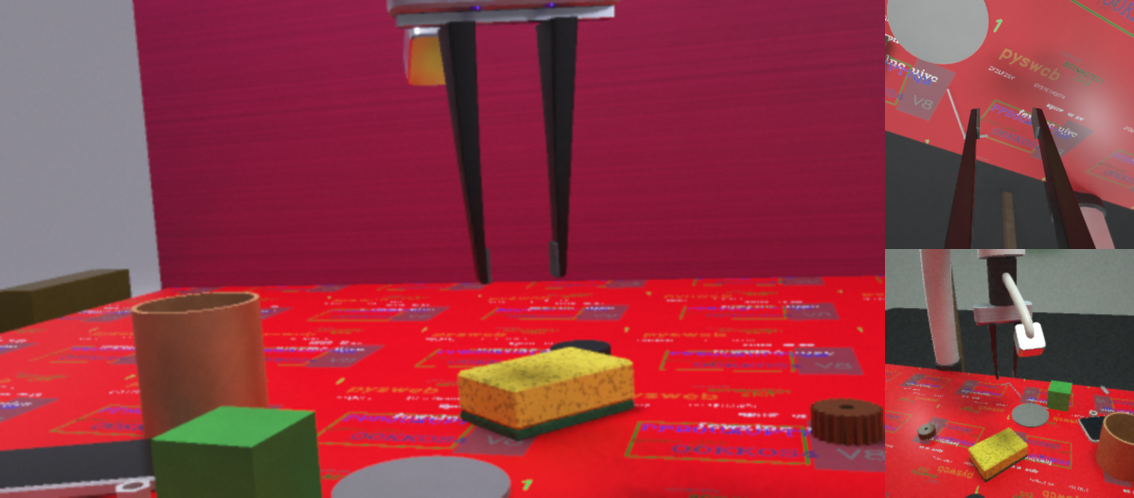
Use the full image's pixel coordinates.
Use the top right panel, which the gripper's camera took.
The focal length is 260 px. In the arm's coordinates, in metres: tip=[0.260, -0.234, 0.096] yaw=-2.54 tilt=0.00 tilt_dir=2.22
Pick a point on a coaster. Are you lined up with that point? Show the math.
Coaster: pixel (937, 15)
Spot straight below the gripper: (999, 32)
Gap right in the image: about -0.052 m
Gap up in the image: about 0.019 m
Image right, in the arm's axes = (cos(yaw), sin(yaw)) = (cos(-2.54), sin(-2.54)) = (-0.824, -0.566)
Image up, in the arm's axes = (-sin(yaw), cos(yaw)) = (0.566, -0.824)
Move = gap right * image right + gap up * image up = -0.052 * (-0.824, -0.566) + 0.019 * (0.566, -0.824) = (0.054, 0.014) m
Target = tip + move = (0.260, -0.234) + (0.054, 0.014) = (0.314, -0.220) m
Distance to move = sqrt(0.054^2 + 0.014^2) = 0.056 m
Lined up (within 0.02 m)? 0.056 >= 0.02, so no
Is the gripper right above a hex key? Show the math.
Hex key: pixel (957, 115)
Spot straight below the gripper: (999, 32)
Gap right in the image: about -0.045 m
Gap up in the image: about -0.103 m
Image right, in the arm's axes = (cos(yaw), sin(yaw)) = (cos(-2.54), sin(-2.54)) = (-0.824, -0.566)
Image up, in the arm's axes = (-sin(yaw), cos(yaw)) = (0.566, -0.824)
Move = gap right * image right + gap up * image up = -0.045 * (-0.824, -0.566) + (-0.103) * (0.566, -0.824) = (-0.021, 0.110) m
Target = tip + move = (0.260, -0.234) + (-0.021, 0.110) = (0.239, -0.124) m
Distance to move = sqrt((-0.021)^2 + 0.110^2) = 0.112 m
Lined up (within 0.02 m)? 0.112 >= 0.02, so no
